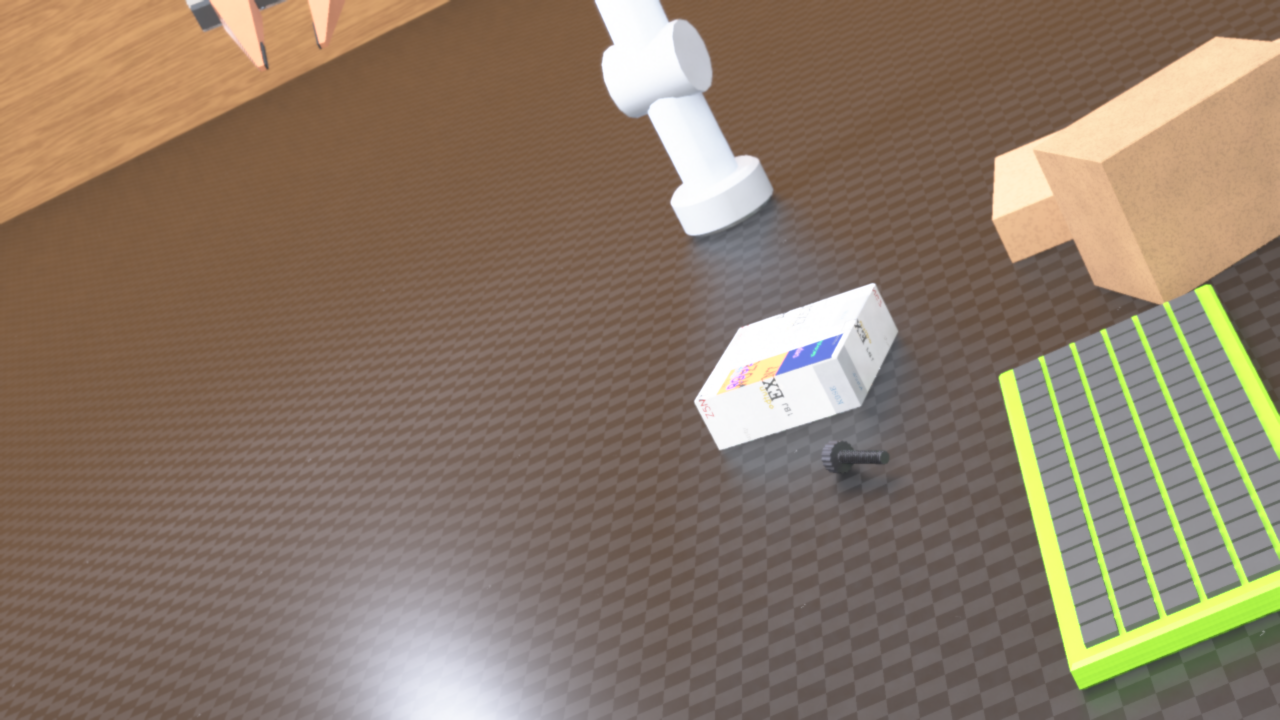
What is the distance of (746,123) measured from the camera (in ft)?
7.421

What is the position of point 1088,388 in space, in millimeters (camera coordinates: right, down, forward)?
(244, 16, 1317)

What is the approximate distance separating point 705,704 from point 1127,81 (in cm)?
78.3

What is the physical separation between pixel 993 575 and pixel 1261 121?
364 millimetres

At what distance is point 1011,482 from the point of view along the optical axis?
1.291 meters

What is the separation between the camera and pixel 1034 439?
1283mm

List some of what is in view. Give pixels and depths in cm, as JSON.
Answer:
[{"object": "box", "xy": [797, 367], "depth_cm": 149.2}]

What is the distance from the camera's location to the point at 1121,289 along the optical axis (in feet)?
4.756

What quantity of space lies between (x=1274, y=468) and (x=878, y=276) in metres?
0.591

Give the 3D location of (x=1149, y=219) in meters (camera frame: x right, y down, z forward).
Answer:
(0.293, -0.081, 1.390)

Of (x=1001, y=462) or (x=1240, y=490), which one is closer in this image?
(x=1240, y=490)

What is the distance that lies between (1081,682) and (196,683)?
0.740 m

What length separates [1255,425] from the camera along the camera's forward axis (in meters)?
1.176

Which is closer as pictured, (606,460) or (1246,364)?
(1246,364)

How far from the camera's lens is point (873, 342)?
153.5 cm

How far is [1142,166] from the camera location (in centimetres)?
138.3

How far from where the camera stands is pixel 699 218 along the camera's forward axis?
1978 millimetres

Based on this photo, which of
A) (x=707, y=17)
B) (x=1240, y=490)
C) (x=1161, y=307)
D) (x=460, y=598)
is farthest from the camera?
(x=707, y=17)
